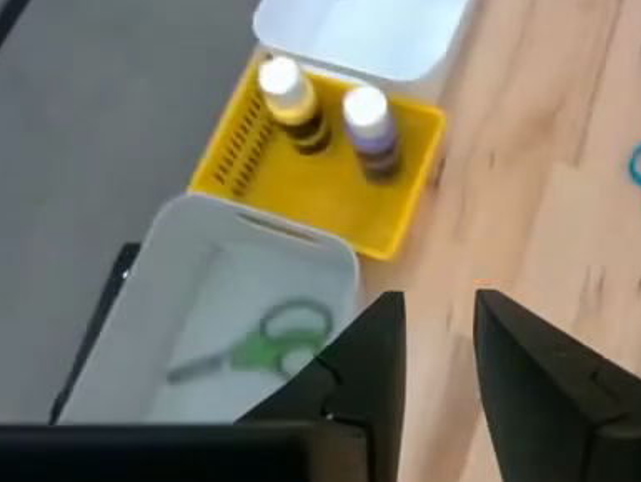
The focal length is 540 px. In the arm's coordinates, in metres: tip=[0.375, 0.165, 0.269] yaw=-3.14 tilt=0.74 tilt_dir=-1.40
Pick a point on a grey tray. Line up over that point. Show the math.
Grey tray: at (175, 302)
Going straight down, the gripper lands at: (475, 403)
Offset right in the image ≈ -0.209 m
Offset up in the image ≈ 0.068 m
Image right, in the arm's axes = (cos(yaw), sin(yaw)) = (cos(-3.14), sin(-3.14)) = (-1.000, -0.002)
Image up, in the arm's axes = (-sin(yaw), cos(yaw)) = (0.002, -1.000)
Move = offset right × image right + offset up × image up = -0.209 × (-1.000, -0.002) + 0.068 × (0.002, -1.000) = (0.209, -0.068) m
Goal = tip + move = (0.375, 0.165) + (0.209, -0.068) = (0.584, 0.097) m
Length of the move = √(0.209² + (-0.068)²) = 0.220 m
Lined up to begin with (within 0.02 m)? 0.220 ≥ 0.02, so no
